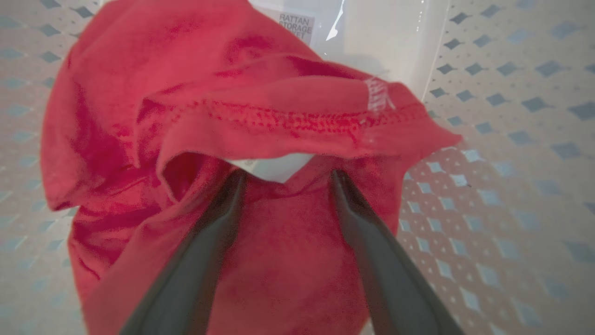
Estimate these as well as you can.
Would the point at 50,278 be more than 0.076 meters from the camera in this shot?
(A) No
(B) Yes
-> B
The point at 56,259 and the point at 164,314: which of them is farther from the lens?
(A) the point at 164,314
(B) the point at 56,259
-> B
I want to know how far the point at 48,307 is from the camera.
(A) 0.104 meters
(B) 0.072 meters
(C) 0.149 meters
(D) 0.215 meters
-> A
Could you estimate how far the point at 46,57 is from the camera?
(A) 0.114 meters
(B) 0.058 meters
-> A
